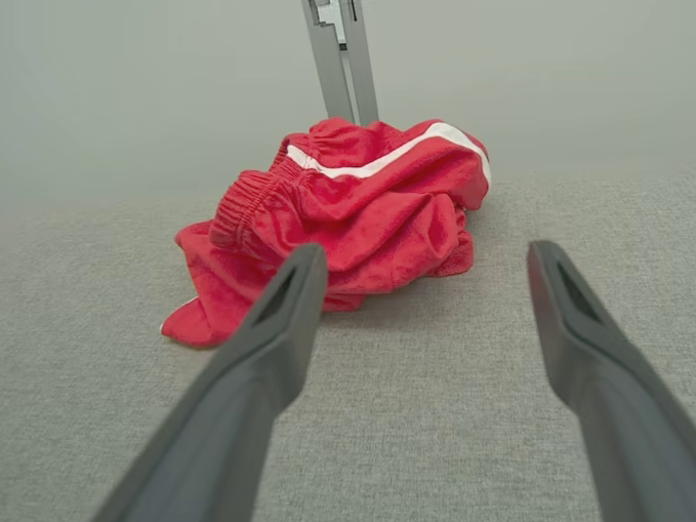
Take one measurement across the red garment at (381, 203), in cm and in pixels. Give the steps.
True size ≈ 19.7 cm
Opposite edges: (186, 254), (489, 176)
Size in pixels = √((489 - 186)² + (254 - 176)²) = 313 px
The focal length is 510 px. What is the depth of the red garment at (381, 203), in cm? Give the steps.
Depth = focal length × true size / size in pixels = 510 × 19.7 / 313 = 32.1 cm
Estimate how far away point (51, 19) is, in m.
0.747
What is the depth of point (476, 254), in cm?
33.8
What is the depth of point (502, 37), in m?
0.684
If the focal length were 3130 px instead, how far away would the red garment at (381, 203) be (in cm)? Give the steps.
Depth = focal length × true size / size in pixels = 3130 × 19.7 / 313 = 197.0 cm
